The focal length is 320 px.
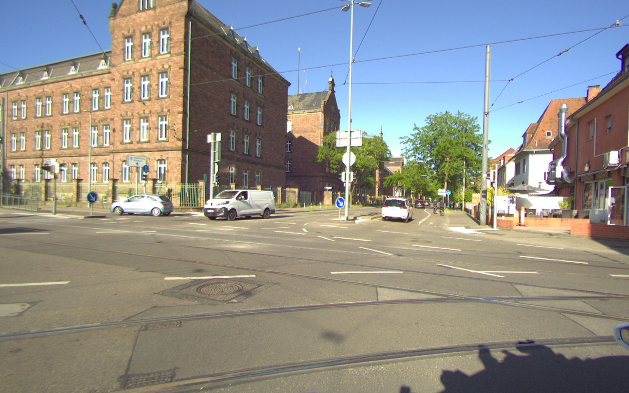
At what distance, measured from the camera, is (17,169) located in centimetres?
4004

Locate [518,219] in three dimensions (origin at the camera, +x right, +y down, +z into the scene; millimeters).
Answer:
(11790, 1174, 18832)

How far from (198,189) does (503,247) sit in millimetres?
24380

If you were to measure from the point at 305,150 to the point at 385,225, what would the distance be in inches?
1769

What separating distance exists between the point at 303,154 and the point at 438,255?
54251mm

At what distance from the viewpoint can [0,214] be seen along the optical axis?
19.2 metres

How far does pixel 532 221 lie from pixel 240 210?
17.5m

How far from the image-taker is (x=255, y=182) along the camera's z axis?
40342 millimetres

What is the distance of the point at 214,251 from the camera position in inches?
332

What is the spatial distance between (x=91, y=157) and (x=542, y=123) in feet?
169

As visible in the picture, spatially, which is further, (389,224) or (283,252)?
(389,224)

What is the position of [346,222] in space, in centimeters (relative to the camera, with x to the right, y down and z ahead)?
(171, 134, 1867)

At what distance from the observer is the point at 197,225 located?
14.9m

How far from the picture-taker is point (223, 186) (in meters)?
34.2

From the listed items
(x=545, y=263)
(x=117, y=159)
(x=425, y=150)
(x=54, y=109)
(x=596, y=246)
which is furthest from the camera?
(x=425, y=150)

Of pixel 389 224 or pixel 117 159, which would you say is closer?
pixel 389 224

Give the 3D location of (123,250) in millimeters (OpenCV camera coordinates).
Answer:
(-5001, 1269, 8317)

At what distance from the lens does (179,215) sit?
2249 centimetres

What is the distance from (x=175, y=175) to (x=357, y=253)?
24546mm

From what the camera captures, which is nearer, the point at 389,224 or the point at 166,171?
the point at 389,224

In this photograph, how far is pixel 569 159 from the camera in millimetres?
23666

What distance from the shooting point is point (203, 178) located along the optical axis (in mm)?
28173

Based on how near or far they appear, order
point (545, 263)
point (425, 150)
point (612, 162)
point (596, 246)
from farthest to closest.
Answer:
point (425, 150), point (612, 162), point (596, 246), point (545, 263)
